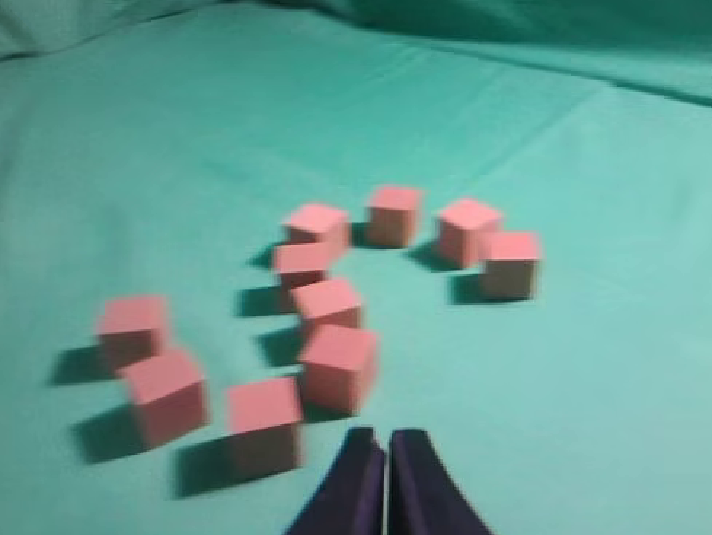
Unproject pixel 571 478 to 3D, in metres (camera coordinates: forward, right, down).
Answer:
(0.313, 0.095, 0.093)

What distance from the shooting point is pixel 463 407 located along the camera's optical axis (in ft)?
1.16

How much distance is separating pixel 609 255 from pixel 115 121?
49.4 cm

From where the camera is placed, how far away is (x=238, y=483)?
0.32 metres

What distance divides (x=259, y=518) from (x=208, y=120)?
0.48 meters

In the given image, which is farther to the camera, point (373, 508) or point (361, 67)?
point (361, 67)

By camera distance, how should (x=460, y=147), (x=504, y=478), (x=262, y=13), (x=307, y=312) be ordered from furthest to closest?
1. (x=262, y=13)
2. (x=460, y=147)
3. (x=307, y=312)
4. (x=504, y=478)

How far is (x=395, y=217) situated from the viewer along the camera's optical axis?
0.48m

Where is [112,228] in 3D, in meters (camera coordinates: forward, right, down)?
(0.534, -0.178, -0.029)

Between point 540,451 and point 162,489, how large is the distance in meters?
0.17

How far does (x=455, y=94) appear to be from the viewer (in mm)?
727

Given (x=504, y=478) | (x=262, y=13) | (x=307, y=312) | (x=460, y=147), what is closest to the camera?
(x=504, y=478)

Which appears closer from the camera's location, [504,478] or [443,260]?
[504,478]

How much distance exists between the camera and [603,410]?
0.35m

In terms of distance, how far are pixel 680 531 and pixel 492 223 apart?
0.22 meters

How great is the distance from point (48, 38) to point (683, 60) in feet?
2.44

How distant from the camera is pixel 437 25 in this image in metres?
0.88

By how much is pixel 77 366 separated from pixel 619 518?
28.6 cm

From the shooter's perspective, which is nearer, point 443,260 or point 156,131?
point 443,260

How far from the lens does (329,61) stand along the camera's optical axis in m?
0.84

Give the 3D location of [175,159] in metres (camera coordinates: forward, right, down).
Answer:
(0.633, -0.157, -0.094)

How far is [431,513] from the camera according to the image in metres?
0.09

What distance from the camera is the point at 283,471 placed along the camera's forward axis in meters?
0.33
